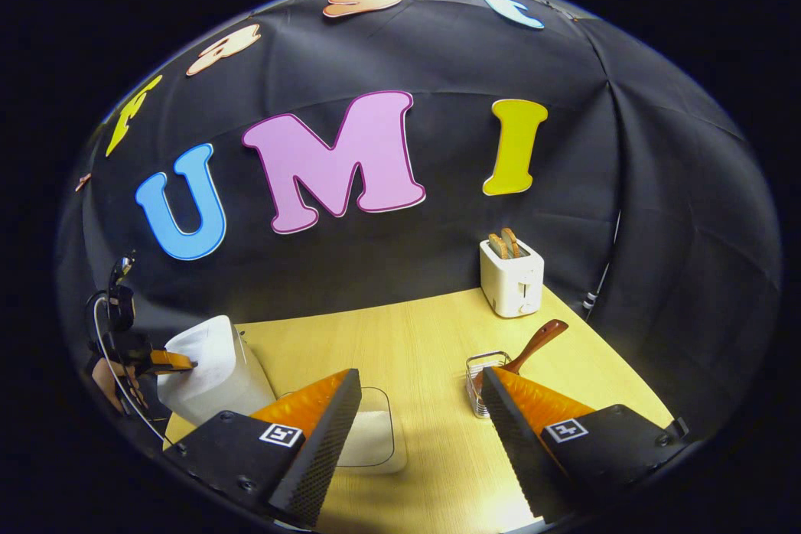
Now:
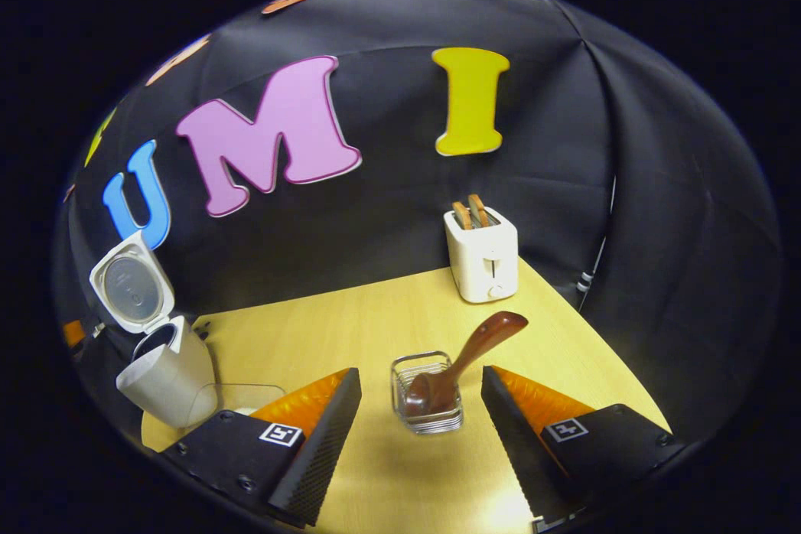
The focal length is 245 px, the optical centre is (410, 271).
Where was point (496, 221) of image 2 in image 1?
[526, 252]
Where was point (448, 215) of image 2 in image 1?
[484, 243]
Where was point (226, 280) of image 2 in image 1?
[274, 291]
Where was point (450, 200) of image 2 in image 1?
[486, 231]
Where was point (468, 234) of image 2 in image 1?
[506, 263]
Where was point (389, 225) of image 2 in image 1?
[436, 250]
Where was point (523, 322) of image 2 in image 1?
[565, 327]
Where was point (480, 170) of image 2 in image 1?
[512, 206]
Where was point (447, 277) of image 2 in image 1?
[480, 296]
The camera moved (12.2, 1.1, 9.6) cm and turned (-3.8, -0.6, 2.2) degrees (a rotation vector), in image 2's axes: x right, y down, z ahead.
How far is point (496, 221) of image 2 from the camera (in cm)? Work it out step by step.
In image 1: (526, 252)
Lens distortion: too large to triangulate
Estimated depth ≈ 48.9 cm
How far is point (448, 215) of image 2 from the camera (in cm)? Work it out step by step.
In image 1: (484, 243)
Lens distortion: too large to triangulate
Estimated depth ≈ 56.0 cm
